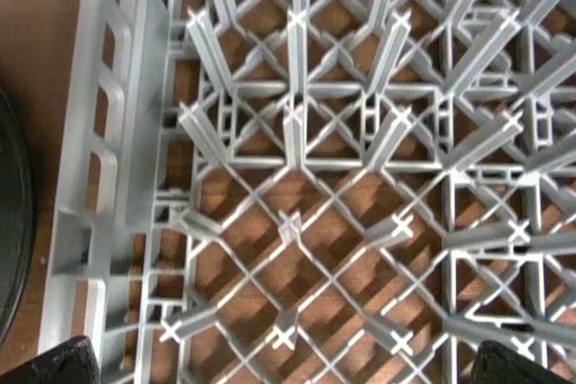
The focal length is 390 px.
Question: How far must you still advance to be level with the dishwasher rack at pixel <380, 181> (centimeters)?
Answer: It's 19.3 cm.

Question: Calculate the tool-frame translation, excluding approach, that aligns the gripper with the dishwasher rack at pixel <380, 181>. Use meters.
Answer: It's 0.071 m right and 0.022 m down.

